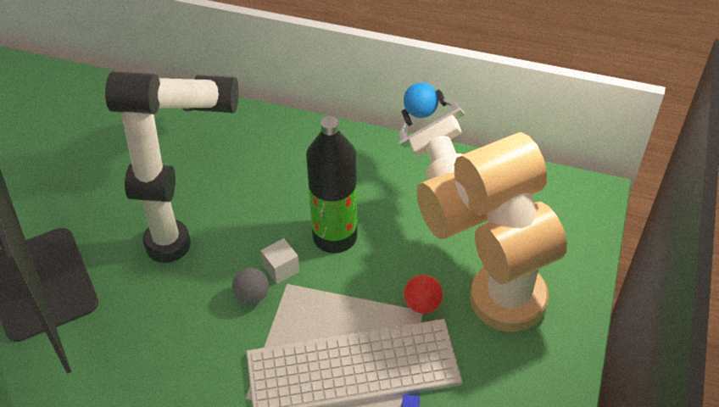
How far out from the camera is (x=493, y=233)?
146.4 centimetres

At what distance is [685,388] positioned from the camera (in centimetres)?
112.8

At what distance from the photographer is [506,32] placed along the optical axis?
128.96 inches

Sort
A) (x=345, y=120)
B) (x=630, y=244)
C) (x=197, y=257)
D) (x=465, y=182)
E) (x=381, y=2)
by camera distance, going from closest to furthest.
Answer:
(x=465, y=182) < (x=197, y=257) < (x=345, y=120) < (x=630, y=244) < (x=381, y=2)

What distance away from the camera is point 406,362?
1.550 m

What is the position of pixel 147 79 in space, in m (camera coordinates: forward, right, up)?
(1.444, -0.343, 0.200)

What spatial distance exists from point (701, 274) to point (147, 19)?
1283mm

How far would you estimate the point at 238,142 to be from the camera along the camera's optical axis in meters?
1.919

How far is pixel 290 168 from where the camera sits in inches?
73.56

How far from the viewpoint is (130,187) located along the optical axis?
1568mm

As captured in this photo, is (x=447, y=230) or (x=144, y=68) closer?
(x=447, y=230)

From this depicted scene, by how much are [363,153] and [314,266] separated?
0.311m

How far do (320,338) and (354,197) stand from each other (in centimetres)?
26.2

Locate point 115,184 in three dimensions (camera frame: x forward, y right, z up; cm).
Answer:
(184.3, -50.2, 3.9)

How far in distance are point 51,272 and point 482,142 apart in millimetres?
920

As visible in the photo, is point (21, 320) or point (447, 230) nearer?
point (447, 230)

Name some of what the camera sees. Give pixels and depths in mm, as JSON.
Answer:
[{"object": "cube", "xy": [280, 260], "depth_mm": 1652}, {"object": "keyboard", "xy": [353, 367], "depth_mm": 1548}]

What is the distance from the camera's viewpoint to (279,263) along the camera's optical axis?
5.407ft
